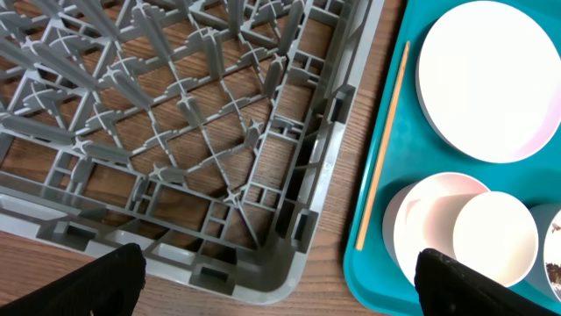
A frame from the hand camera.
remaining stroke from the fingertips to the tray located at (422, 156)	8.6 inches
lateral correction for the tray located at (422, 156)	right
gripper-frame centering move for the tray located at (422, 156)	right 6.2 inches, then down 2.6 inches
